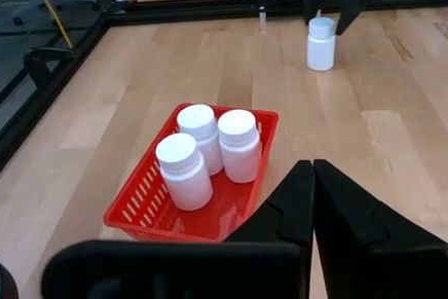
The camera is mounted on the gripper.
To put the black table frame rail at pixel <124, 12> on the opposite side of the white cap at pixel <238, 133> in the camera's view, should it be moved left or right?
Right
In top-left-origin pixel coordinates, is the y of the black table frame rail at pixel <124, 12> minus the y of the white cap at pixel <238, 133> negative or positive?
Negative
Camera's view: is rightward or leftward the way to push the black table frame rail at pixel <124, 12> so it ends up touching the white cap at pixel <238, 133>?
Rightward
